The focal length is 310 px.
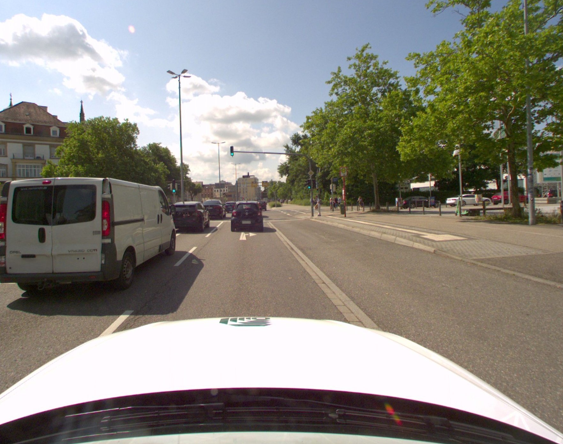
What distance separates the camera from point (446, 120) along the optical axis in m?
14.0

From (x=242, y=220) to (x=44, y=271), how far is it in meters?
10.8

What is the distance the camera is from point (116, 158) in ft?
143

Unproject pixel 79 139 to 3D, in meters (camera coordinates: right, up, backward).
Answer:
(-30.27, 12.11, -41.86)

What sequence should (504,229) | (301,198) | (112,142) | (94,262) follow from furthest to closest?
1. (301,198)
2. (112,142)
3. (504,229)
4. (94,262)

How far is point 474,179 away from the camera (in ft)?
182

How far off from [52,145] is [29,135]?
398 centimetres

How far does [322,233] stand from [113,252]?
9.39m

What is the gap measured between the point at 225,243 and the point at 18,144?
64.7m

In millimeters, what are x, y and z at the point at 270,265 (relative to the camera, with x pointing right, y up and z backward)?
(-312, -960, -7184)

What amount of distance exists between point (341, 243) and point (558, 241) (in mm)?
5076

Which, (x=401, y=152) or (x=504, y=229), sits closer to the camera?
(x=504, y=229)

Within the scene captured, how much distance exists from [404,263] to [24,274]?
6.91 meters

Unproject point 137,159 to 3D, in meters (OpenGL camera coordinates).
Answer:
(-24.90, 10.56, -49.55)

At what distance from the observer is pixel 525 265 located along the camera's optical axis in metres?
6.44

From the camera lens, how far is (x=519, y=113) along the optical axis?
14494 millimetres

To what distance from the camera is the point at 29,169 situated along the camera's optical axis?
5094 cm

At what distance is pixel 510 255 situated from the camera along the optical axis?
730 centimetres

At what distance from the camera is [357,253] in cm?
837

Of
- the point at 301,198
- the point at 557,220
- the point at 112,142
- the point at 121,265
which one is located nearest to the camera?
the point at 121,265

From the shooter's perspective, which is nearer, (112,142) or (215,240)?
(215,240)

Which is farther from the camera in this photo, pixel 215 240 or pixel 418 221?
pixel 418 221

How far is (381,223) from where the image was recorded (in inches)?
572
